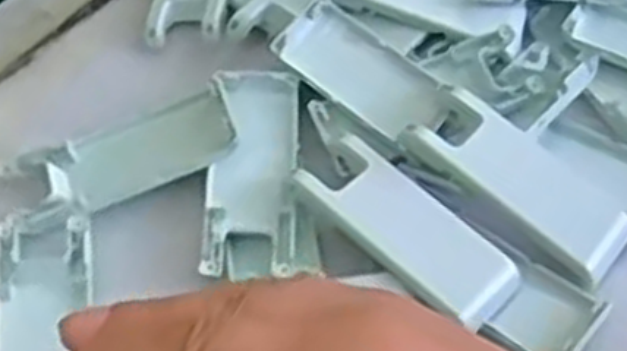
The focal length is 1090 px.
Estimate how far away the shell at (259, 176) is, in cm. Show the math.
Opposite edges: (255, 70), (255, 278)
True size: about 9.0 cm
Size in the image = 278 - 70 = 208 px
Distance from the camera = focal length * true size / size in the image = 1090 * 9.0 / 208 = 47.2 cm
